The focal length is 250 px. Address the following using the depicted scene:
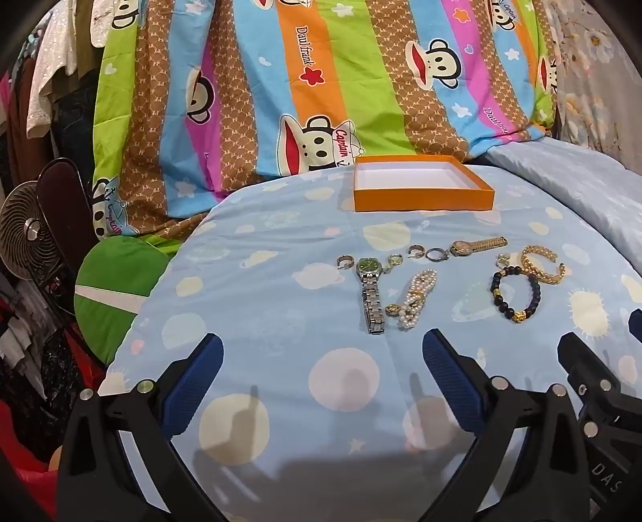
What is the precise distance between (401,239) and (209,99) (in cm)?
69.5

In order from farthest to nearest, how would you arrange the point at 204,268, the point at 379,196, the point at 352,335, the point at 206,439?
the point at 379,196 → the point at 204,268 → the point at 352,335 → the point at 206,439

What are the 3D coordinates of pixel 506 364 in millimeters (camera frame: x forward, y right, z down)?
(124, 129, 72)

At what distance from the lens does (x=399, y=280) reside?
21.4 cm

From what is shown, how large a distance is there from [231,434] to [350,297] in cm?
14.3

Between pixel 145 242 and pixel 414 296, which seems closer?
pixel 414 296

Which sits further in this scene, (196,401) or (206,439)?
(206,439)

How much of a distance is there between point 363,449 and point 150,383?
0.374ft

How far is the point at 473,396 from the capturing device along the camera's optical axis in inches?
2.45

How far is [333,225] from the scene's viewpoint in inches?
12.22

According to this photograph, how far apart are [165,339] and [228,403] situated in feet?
0.327

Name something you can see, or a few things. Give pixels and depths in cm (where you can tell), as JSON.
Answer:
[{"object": "gold bangle", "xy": [544, 265]}, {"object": "dark bead bracelet", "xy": [516, 291]}, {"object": "pearl bracelet", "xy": [415, 299]}, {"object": "striped cartoon-monkey quilt", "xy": [321, 80], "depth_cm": 53.3}, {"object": "empty orange box", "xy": [421, 197], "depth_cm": 30.2}, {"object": "gold watch", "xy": [478, 245], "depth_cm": 22.9}]

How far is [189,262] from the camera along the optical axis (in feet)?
0.956

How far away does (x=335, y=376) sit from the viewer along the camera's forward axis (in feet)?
0.493

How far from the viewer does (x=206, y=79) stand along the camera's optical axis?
0.538 m

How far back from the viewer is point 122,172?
16.57 inches

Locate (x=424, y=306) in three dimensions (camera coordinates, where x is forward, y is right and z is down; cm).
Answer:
(18.4, 8.4, 3.7)

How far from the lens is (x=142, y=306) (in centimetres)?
23.4
